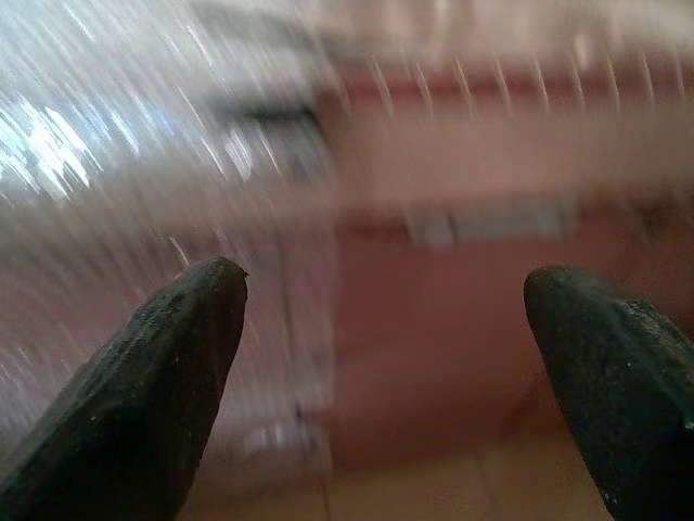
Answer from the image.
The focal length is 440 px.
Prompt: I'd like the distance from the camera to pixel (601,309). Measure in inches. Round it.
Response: 3 in

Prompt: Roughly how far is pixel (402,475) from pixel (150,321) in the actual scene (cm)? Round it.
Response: 90 cm

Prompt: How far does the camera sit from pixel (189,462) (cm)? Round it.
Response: 7 cm

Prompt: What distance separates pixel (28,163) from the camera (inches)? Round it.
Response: 7 in

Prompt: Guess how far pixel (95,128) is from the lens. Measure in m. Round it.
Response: 0.19 m

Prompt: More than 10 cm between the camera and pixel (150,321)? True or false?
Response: false

